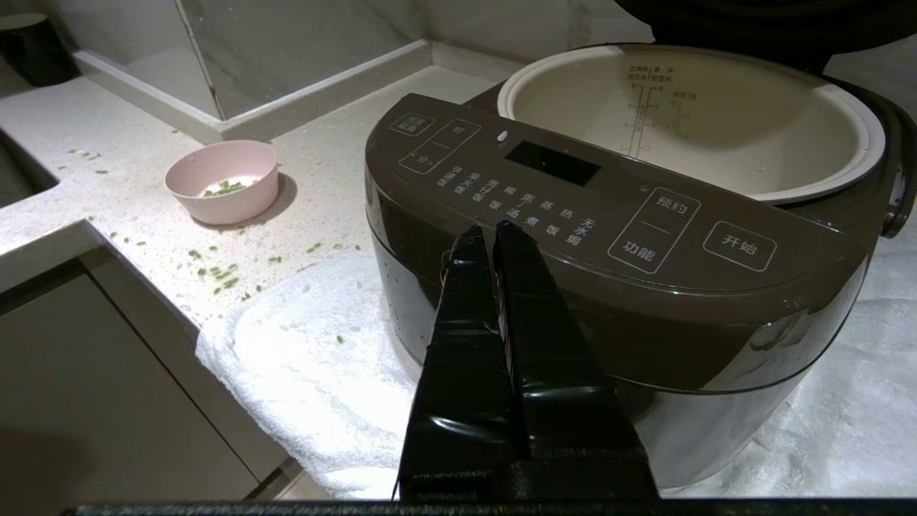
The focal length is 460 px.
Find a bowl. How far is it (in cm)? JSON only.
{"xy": [229, 201], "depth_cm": 47.3}
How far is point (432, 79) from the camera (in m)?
0.774
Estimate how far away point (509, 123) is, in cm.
23.1
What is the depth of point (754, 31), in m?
0.352
